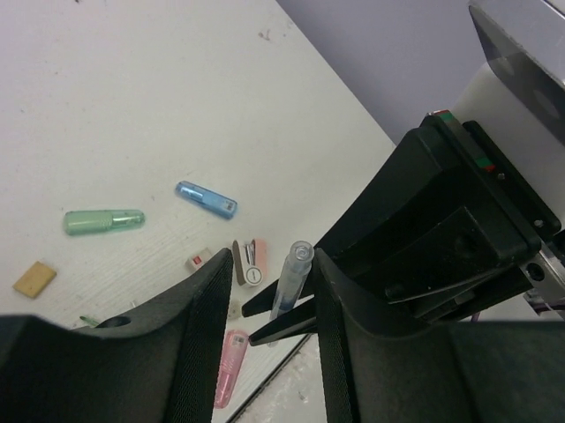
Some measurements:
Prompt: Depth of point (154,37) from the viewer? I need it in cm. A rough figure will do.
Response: 54 centimetres

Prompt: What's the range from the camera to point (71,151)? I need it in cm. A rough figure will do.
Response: 42 centimetres

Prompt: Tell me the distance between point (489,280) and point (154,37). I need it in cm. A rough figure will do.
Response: 59 centimetres

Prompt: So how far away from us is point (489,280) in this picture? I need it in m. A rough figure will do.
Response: 0.14 metres

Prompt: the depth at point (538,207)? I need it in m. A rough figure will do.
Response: 0.11 metres

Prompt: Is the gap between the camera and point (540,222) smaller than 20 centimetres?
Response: yes

